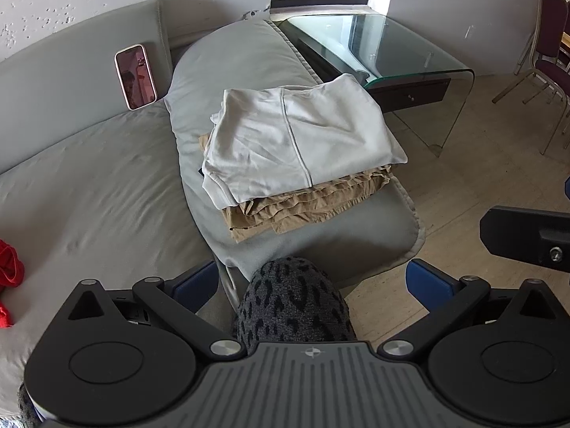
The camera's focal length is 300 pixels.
**Question:** If the phone and the dark leopard-patterned knee were both pushed leftward across the camera's view, which of the dark leopard-patterned knee or the phone would be in the lead?
**Answer:** the phone

**Question:** If this image were shown on a transparent display and viewed from its back, is the dark leopard-patterned knee to the right or left of the phone?
**Answer:** left

**Question:** If they were matching objects, which would take up more pixels in this wrist-camera shot, the phone or the dark leopard-patterned knee?
**Answer:** the dark leopard-patterned knee

**Question:** Should the photographer's focus distance for the phone be set farther or nearer compared with that for the dark leopard-patterned knee?
**Answer:** farther

